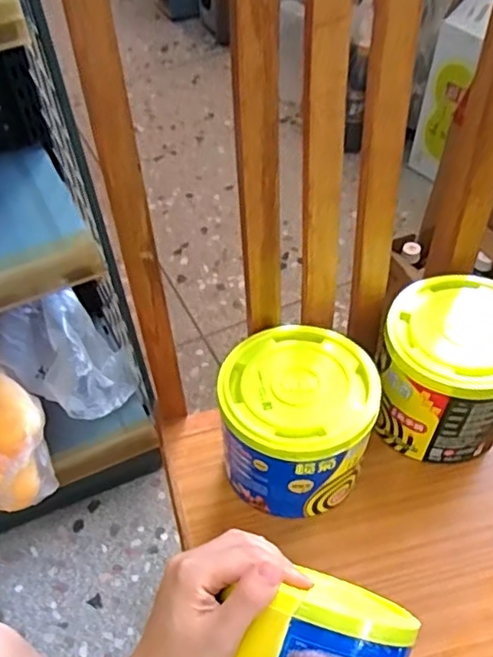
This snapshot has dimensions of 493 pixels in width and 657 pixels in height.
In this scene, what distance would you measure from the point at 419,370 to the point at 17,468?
0.543 m

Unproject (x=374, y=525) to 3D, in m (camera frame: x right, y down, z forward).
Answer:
(0.122, 0.189, 0.543)

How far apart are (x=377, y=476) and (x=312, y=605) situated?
0.249m

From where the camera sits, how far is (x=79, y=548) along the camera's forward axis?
0.947 meters

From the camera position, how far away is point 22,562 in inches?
36.57

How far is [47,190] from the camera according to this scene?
2.776 ft

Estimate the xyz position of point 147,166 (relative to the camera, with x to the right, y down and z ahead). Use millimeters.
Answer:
(-262, -386, 1719)

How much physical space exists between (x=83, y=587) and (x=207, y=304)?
2.194 feet

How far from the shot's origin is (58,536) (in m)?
0.963

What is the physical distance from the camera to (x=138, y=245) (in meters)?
0.491

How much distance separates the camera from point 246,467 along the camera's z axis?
20.03 inches

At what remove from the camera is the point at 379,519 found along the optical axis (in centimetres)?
54.7

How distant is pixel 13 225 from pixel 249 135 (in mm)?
446

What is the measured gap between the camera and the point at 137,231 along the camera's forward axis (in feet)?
1.590

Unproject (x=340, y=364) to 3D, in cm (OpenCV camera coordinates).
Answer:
(8.0, 3.8, 52.5)

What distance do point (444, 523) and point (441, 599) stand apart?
7.7 cm

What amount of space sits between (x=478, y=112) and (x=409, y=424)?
25.6 centimetres

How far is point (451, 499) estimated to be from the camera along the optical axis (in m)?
0.562
